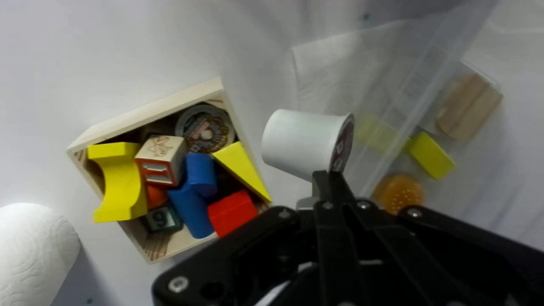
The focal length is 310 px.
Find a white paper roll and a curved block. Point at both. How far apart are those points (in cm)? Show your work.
White paper roll: at (40, 245), depth ≈ 27.9 cm
Curved block: at (123, 206), depth ≈ 23.9 cm
Offset in the image plane ≈ 10.2 cm
Depth offset = 27.9 - 23.9 = 4.0 cm
Total distance = √(offset in the image plane² + depth offset²) = √(10.2² + 4.0²) = 11.0 cm
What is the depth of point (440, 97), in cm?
35.5
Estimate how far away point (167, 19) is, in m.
0.273
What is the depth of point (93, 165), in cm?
25.4
